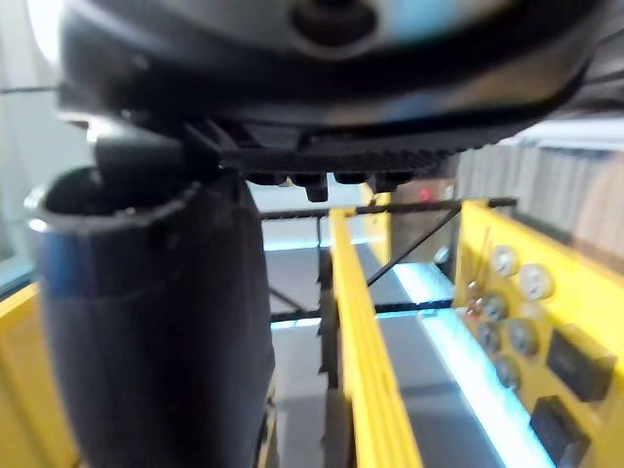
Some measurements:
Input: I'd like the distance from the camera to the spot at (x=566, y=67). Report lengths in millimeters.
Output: around 47 millimeters
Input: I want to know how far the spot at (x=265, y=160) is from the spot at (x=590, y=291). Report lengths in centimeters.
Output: around 77.5 centimeters
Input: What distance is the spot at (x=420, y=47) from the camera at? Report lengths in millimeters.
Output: around 45 millimeters
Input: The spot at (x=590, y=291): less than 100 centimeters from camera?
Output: yes
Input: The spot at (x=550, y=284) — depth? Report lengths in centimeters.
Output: around 68.2 centimeters
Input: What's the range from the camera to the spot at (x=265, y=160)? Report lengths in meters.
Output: around 0.068 meters
